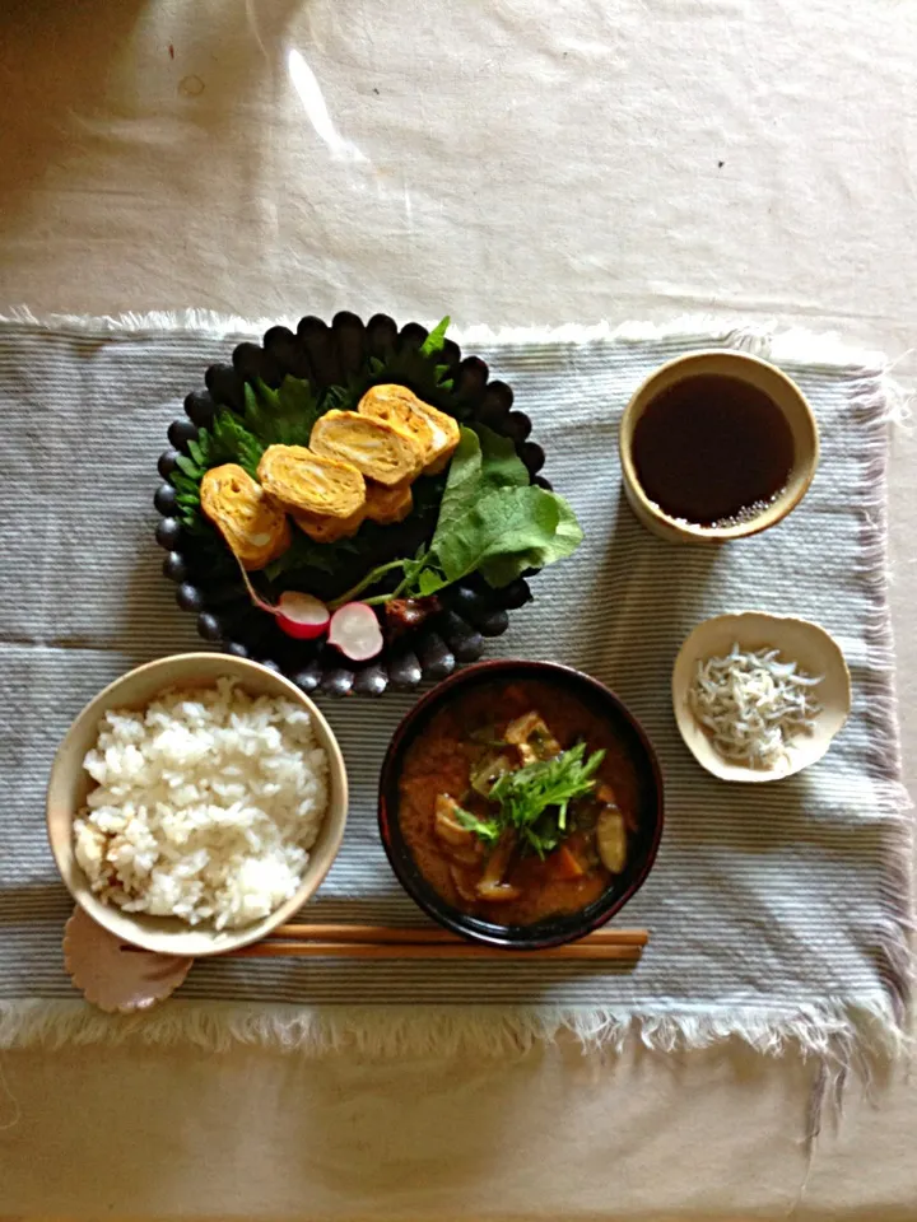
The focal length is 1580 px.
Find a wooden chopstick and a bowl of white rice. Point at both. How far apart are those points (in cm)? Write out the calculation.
Wooden chopstick: pixel (428, 943), depth ≈ 66.0 cm
Bowl of white rice: pixel (198, 803), depth ≈ 62.8 cm
Gap in the image plane ≈ 11.1 cm
Depth gap = 66.0 - 62.8 = 3.2 cm
Distance = √(gap in the image plane² + depth gap²) = √(11.1² + 3.2²) = 11.6 cm
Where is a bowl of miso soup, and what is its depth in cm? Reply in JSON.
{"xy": [521, 803], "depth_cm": 62.4}
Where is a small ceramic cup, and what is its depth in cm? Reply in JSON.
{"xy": [755, 379], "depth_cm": 66.9}
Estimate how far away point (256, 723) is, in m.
0.631
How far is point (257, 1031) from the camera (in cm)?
66.1
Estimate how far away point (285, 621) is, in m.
0.648
